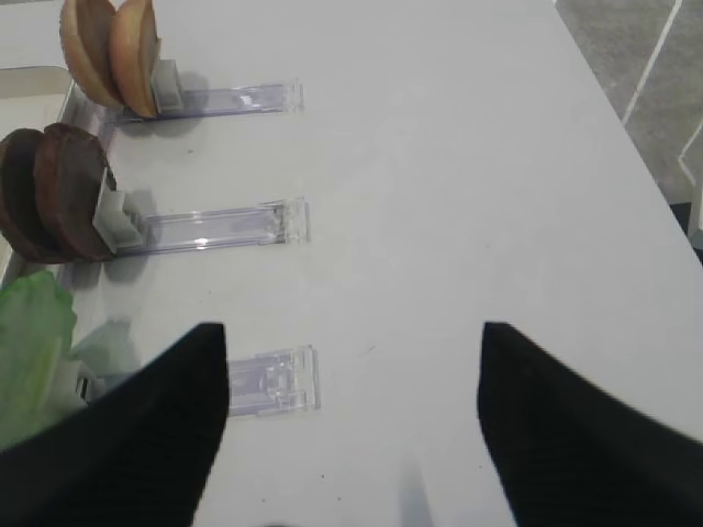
Q: I'm checking: the spot at pixel <428, 193> further than 0.19 meters from the camera? Write 1 for yes and 0 for no.
A: 1
Q: Estimate the camera's range to the spot at pixel <414, 333>. Give it in metres. Answer in a sentence.
A: The estimated depth of the spot at pixel <414, 333> from the camera is 0.350 meters.
Q: The spot at pixel <395, 470> or the spot at pixel <326, 250>, which one's closer? Answer in a sentence.
A: Between the spot at pixel <326, 250> and the spot at pixel <395, 470>, the lens is nearest to the spot at pixel <395, 470>.
Q: Estimate depth: the spot at pixel <529, 492>. Give it in metres. Answer in a sentence.
A: The distance between the lens and the spot at pixel <529, 492> is 0.094 meters.
Q: 0.2 meters — is the spot at pixel <105, 80> closer than that to the camera? Write 1 for yes and 0 for no.
A: 0
Q: So how far away from us is the spot at pixel <598, 144> in this picture (metres)? Answer in a sentence.
A: The spot at pixel <598, 144> appears at a camera distance of 0.446 meters.
